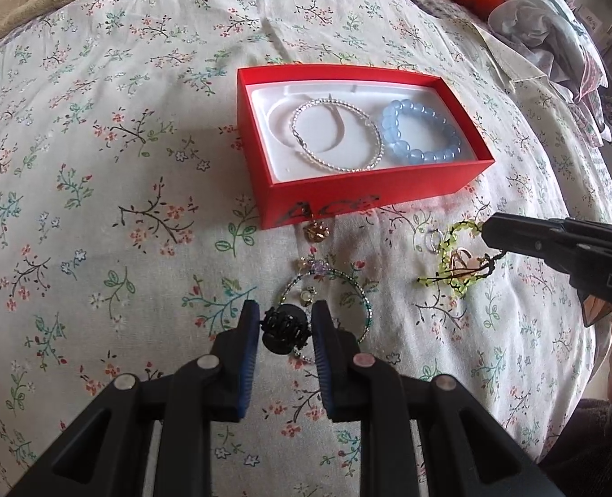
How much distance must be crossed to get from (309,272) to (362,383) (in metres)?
0.109

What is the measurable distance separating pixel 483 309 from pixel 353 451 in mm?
148

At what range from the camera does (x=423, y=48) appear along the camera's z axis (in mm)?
323

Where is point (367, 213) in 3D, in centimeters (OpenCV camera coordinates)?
(4.5, -2.5, 19.5)

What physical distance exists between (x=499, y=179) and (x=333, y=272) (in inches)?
9.17

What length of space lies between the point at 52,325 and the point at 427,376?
25.5cm

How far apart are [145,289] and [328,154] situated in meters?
0.141

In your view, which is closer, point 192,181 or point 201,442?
point 201,442

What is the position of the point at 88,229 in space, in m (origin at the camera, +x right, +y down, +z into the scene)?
(-0.144, -0.012, 0.142)

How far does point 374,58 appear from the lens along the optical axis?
261 millimetres

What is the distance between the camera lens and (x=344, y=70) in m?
0.168

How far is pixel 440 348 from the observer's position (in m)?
0.173

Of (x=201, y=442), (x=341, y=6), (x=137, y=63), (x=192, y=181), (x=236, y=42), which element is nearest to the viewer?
(x=201, y=442)

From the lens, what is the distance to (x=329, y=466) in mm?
135

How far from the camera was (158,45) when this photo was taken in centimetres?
22.6

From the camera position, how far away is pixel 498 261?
21.1 centimetres

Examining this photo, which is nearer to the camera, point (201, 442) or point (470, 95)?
point (201, 442)

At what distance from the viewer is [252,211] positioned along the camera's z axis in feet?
0.590

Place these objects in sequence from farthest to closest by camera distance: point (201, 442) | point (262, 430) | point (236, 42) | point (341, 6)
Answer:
point (341, 6), point (236, 42), point (262, 430), point (201, 442)

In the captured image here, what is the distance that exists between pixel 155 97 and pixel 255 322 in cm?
21.1

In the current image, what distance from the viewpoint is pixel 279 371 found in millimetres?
154

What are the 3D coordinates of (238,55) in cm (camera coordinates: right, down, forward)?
(-6.3, -19.0, 21.7)

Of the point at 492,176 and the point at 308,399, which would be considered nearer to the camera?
the point at 308,399
